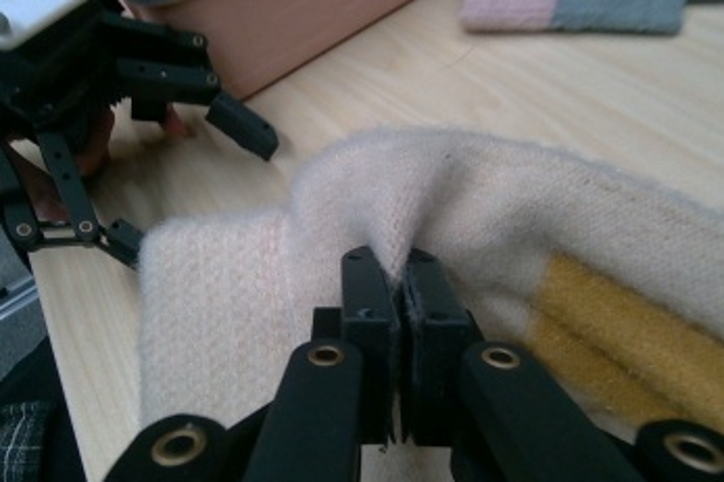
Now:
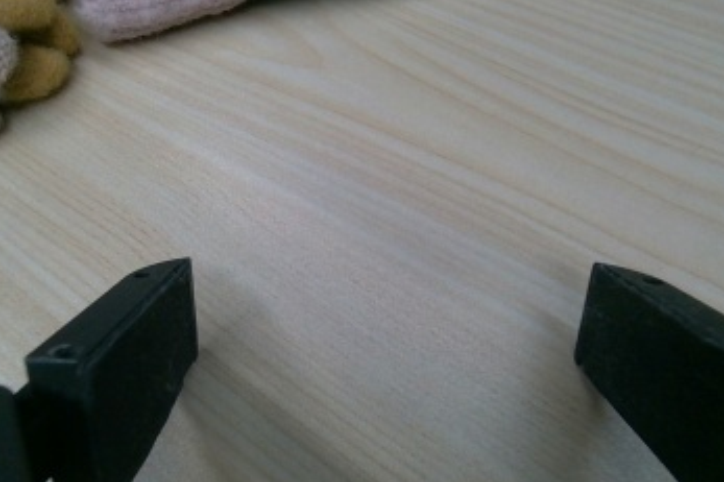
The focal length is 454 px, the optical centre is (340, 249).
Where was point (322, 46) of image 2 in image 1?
out of view
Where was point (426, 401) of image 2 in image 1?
out of view
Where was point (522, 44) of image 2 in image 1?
out of view
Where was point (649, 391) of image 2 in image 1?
on the gripper
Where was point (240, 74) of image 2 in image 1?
out of view
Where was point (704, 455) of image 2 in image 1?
on the gripper
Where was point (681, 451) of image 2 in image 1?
on the gripper
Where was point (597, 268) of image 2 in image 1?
on the gripper
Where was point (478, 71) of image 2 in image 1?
out of view
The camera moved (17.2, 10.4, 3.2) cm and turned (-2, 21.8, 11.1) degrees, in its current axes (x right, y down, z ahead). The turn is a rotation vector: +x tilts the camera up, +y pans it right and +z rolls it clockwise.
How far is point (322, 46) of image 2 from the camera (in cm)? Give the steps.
Same point in image 1: out of view, so can't triangulate
Depth ≈ 14.9 cm
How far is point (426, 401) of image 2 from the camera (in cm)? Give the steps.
Same point in image 1: out of view, so can't triangulate
Depth ≈ 9.7 cm
